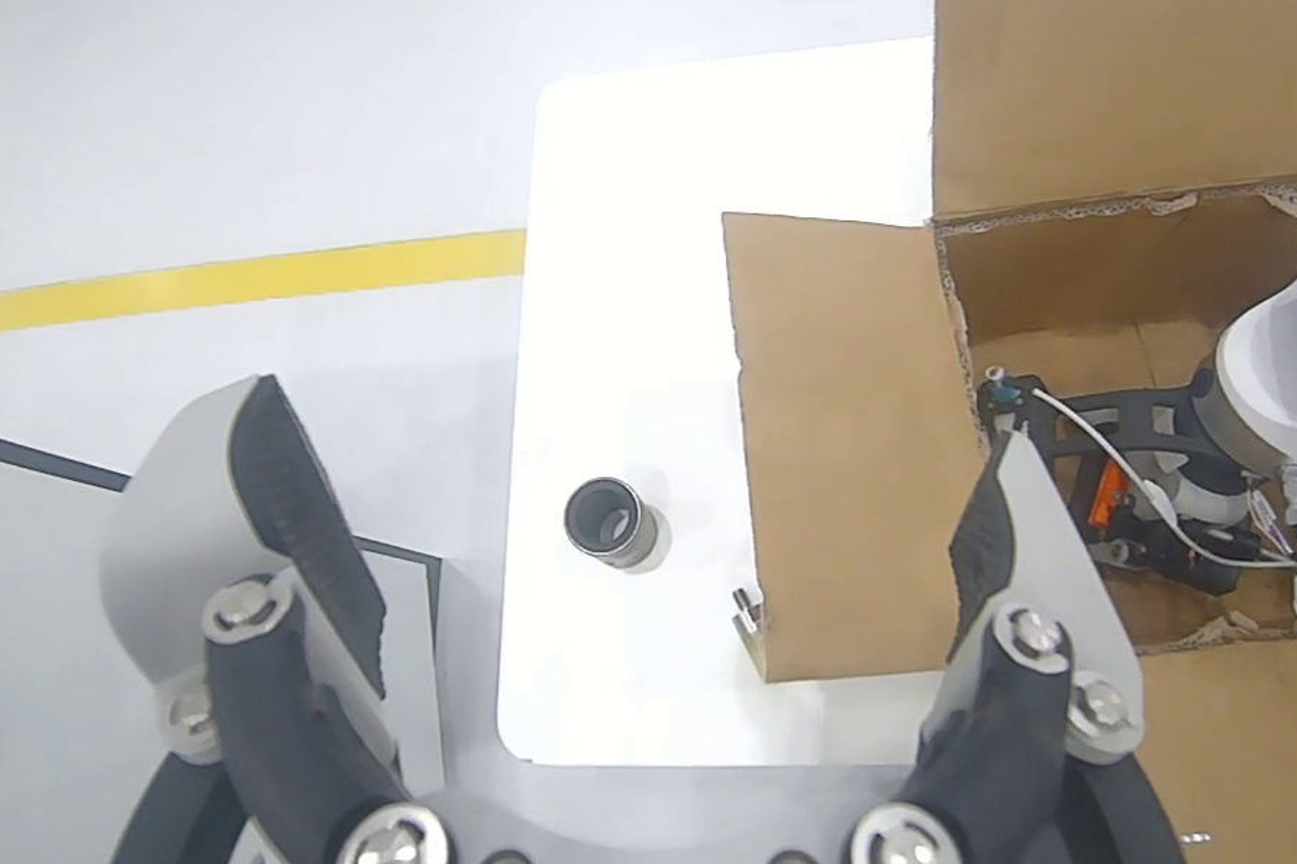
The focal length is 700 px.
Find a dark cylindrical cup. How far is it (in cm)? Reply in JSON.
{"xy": [607, 519], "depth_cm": 44.5}
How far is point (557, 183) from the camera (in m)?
0.620
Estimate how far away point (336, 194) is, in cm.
141.7
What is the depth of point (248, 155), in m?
1.480
